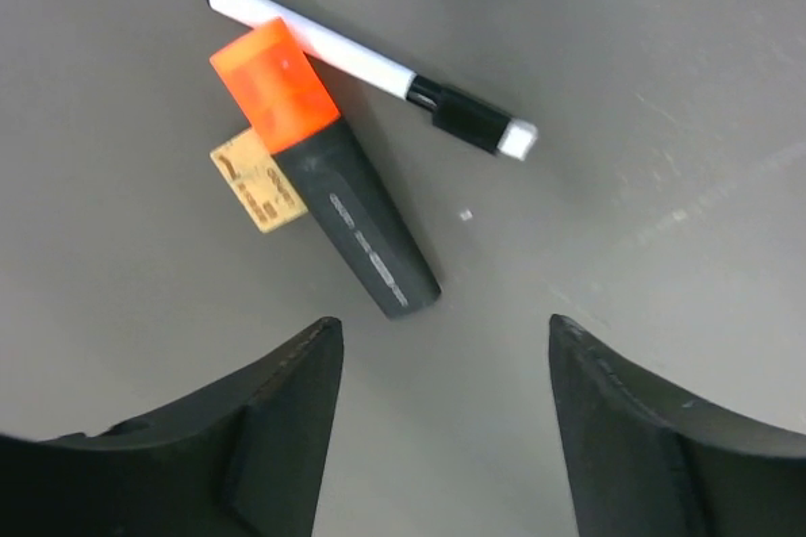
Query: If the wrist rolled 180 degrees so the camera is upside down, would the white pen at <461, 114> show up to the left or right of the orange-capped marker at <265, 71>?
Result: left
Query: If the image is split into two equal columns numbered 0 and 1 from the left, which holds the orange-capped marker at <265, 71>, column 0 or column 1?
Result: column 0
